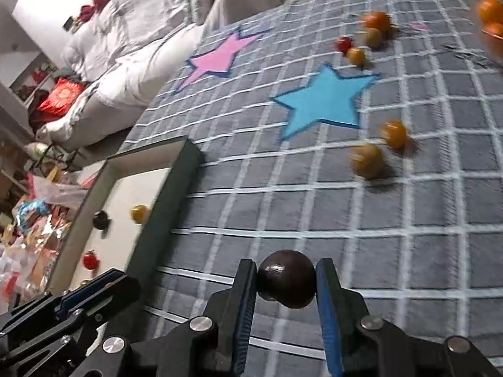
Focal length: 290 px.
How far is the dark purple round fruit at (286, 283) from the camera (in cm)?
12.7
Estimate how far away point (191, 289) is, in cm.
23.1
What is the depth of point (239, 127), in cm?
33.1
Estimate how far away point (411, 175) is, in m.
0.201
